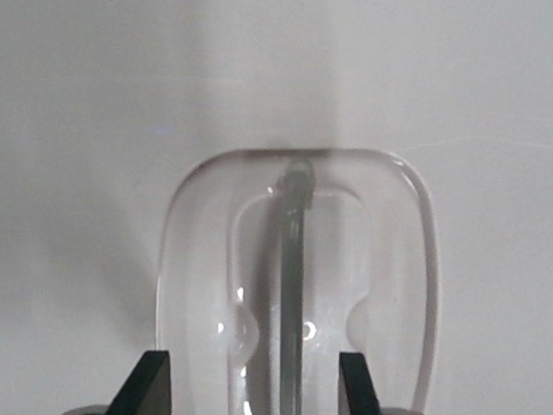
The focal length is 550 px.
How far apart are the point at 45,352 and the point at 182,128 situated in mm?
87

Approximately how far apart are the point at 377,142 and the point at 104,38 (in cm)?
9.3

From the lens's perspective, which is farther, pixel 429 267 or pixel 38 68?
pixel 429 267

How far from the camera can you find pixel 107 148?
172 millimetres

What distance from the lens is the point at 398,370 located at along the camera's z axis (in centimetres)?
20.2

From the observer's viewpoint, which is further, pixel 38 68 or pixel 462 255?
pixel 462 255

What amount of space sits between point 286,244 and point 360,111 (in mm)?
51

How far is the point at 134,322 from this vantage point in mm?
186

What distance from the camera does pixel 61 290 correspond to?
180 millimetres

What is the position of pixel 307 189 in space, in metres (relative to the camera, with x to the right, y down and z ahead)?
(0.010, -0.006, 0.183)

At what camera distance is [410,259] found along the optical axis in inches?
7.61

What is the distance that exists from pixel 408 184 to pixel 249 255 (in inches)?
2.35

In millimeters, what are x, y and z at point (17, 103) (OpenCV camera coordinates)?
(-78, -31, 164)

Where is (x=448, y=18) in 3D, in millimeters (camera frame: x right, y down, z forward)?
(56, -61, 174)

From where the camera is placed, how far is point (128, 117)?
0.170 m

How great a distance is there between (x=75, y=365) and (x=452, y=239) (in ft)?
0.448

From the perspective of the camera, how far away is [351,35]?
6.77 inches

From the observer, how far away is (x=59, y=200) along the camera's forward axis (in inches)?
6.82

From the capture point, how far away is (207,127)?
6.87 inches

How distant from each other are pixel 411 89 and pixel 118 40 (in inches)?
3.71

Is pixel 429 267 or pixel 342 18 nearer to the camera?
pixel 342 18
